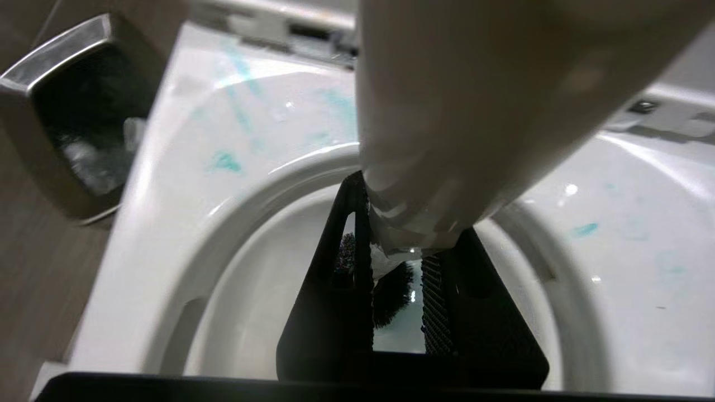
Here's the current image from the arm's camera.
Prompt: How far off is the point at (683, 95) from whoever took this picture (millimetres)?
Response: Maybe 193 mm.

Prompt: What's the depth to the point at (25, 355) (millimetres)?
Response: The camera is 565 mm from the point at (25, 355).

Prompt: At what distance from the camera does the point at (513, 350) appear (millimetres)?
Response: 70 mm from the camera.

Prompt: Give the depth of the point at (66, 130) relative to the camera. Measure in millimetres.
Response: Looks like 444 mm.

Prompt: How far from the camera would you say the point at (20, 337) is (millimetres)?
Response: It's 550 mm away.

